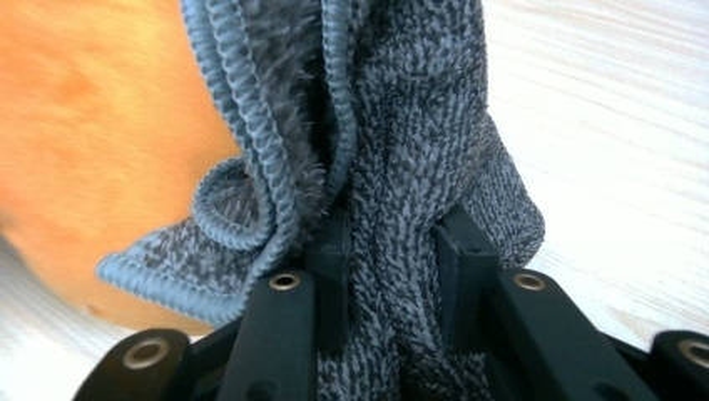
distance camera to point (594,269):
15.5 centimeters
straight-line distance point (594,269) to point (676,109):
10.3 centimeters
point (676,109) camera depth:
18.4 centimeters
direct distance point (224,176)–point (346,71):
4.2 centimeters
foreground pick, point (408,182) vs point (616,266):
point (408,182)
